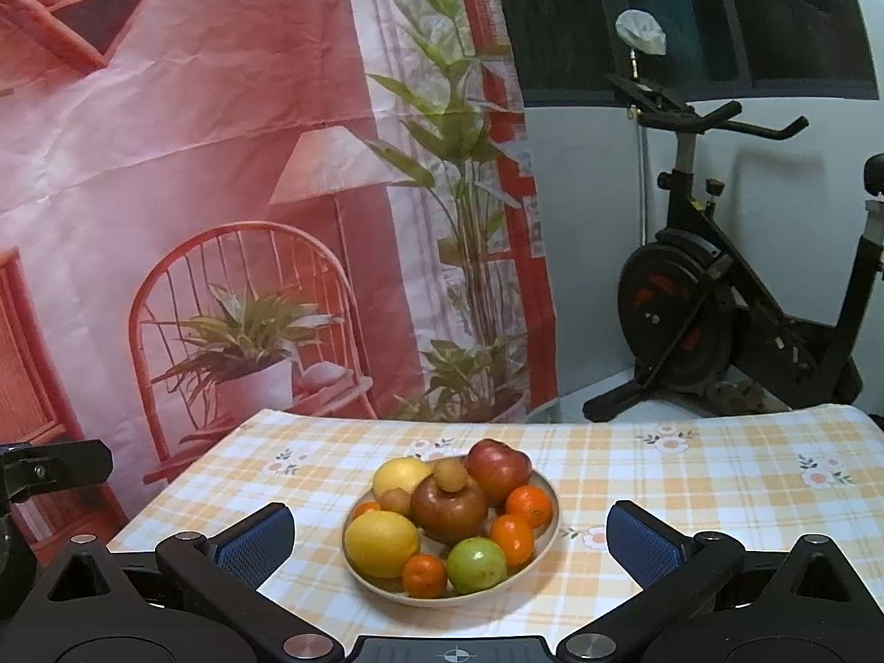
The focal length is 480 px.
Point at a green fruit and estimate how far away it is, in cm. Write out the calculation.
Pixel: (474, 560)
Edge pixels: (447, 570), (504, 557)
Size in pixels = √((504 − 447)² + (570 − 557)²) = 58 px
Actual size ≈ 4.3 cm
Depth = focal length × actual size / size in pixels = 480 × 4.3 / 58 = 35.6 cm
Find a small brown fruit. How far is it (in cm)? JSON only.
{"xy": [449, 472], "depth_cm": 38.3}
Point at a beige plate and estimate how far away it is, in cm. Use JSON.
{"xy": [388, 589], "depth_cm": 36.6}
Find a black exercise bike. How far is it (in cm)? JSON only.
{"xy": [699, 313], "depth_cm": 121.9}
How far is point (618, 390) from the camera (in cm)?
155.4
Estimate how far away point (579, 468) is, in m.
0.485
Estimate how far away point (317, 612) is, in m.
0.361
